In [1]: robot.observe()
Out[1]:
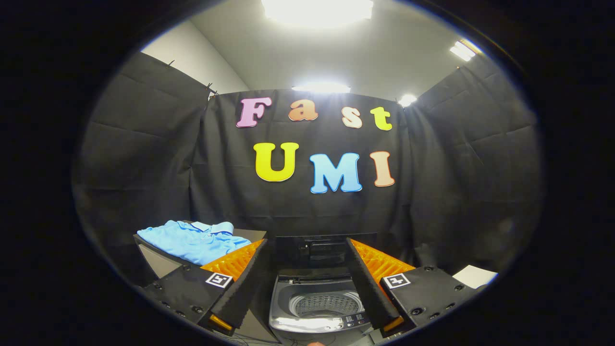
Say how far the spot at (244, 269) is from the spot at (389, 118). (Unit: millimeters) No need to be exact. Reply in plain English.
My estimate is 1477 millimeters.

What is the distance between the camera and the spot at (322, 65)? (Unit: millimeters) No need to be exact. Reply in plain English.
The spot at (322, 65) sits about 1949 millimeters away.

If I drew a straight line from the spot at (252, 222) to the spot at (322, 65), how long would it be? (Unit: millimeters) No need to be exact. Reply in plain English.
Roughly 2758 millimeters.

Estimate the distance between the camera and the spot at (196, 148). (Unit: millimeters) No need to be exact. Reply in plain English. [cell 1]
About 909 millimeters.

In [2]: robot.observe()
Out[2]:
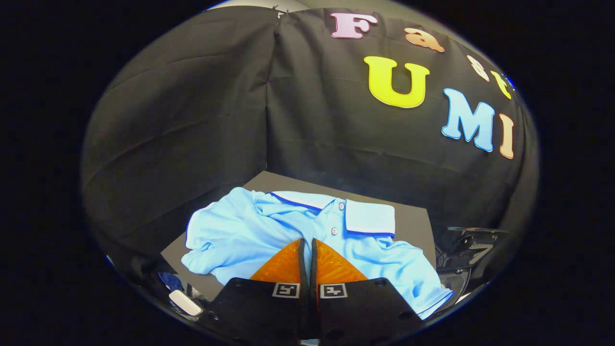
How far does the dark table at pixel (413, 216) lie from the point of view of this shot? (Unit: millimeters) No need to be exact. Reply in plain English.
244 millimeters from the camera.

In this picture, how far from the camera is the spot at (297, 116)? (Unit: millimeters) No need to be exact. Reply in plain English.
Roughly 703 millimeters from the viewpoint.

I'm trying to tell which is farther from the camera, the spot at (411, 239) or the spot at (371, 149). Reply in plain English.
The spot at (371, 149) is further away.

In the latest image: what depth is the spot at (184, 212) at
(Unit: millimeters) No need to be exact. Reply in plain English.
Looks like 502 millimeters.

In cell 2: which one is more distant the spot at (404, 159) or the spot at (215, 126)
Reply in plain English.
The spot at (404, 159) is further away.

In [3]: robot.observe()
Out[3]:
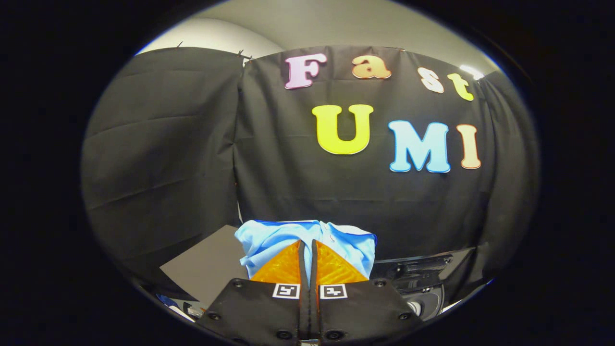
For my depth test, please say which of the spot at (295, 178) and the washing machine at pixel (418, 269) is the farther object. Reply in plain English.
The more distant is the spot at (295, 178).

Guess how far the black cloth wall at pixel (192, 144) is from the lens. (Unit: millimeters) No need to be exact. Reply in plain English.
Somewhere near 592 millimeters.

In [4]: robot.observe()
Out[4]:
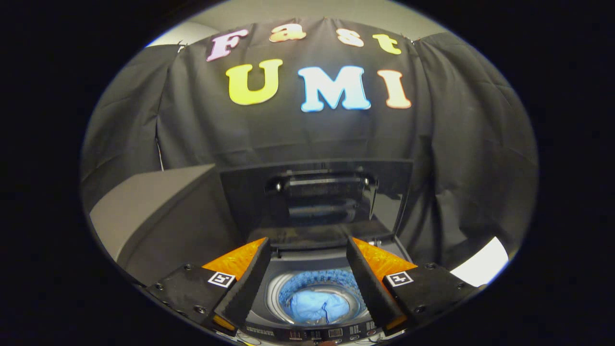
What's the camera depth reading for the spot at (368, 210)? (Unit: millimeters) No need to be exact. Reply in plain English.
The camera is 296 millimeters from the spot at (368, 210).

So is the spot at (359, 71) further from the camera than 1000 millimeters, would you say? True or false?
false

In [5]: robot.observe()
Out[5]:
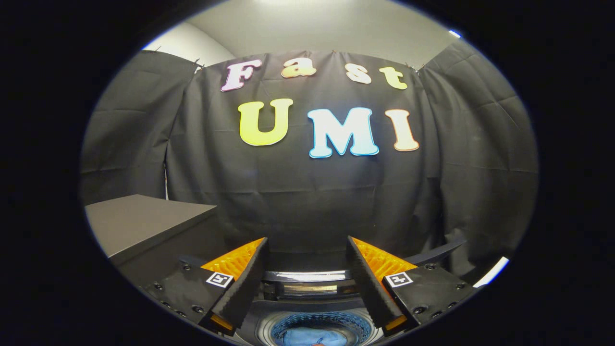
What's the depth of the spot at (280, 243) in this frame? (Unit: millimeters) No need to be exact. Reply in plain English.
Its depth is about 750 millimeters.

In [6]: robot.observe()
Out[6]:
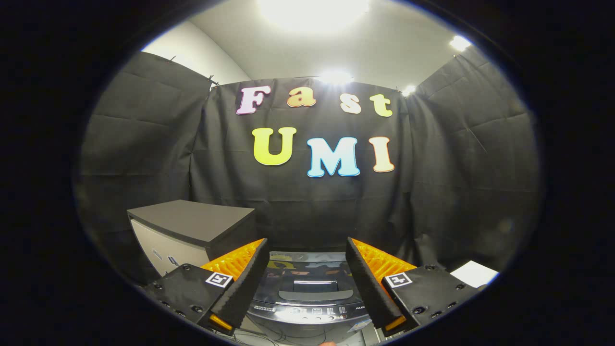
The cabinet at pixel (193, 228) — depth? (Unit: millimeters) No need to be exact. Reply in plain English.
It's about 264 millimeters away.

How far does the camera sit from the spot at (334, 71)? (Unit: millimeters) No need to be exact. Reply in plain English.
Its depth is about 2233 millimeters.

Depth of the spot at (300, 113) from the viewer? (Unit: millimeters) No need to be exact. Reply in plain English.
I'd estimate 1078 millimeters.

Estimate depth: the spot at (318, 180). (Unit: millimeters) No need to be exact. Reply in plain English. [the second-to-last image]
Roughly 749 millimeters from the viewpoint.

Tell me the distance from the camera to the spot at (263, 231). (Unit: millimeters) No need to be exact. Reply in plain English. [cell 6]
Depth: 980 millimeters.

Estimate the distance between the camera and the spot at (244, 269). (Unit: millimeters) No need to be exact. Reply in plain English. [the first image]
Approximately 83 millimeters.

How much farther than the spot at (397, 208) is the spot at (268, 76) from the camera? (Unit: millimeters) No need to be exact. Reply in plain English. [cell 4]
Roughly 314 millimeters farther from the camera.

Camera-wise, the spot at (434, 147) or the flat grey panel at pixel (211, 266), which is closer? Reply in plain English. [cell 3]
The flat grey panel at pixel (211, 266) is closer to the camera.

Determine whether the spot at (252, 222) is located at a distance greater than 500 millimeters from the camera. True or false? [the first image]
true

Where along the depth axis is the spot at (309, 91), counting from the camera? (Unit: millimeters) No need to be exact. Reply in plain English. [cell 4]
It's roughly 656 millimeters from the lens.

